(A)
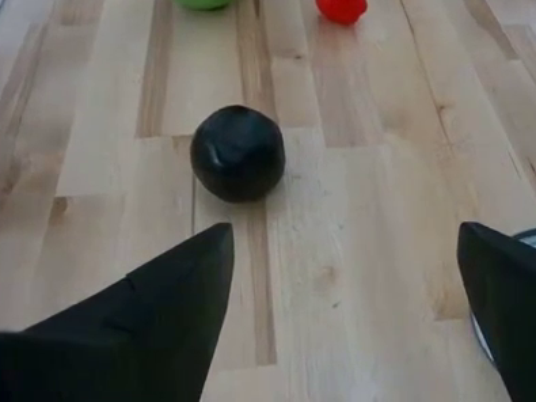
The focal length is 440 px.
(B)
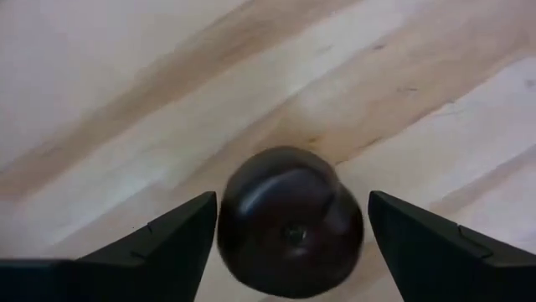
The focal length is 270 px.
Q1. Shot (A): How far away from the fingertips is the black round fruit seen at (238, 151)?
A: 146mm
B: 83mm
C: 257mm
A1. A: 146mm

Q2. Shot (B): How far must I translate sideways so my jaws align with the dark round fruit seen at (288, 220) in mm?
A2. left by 4mm

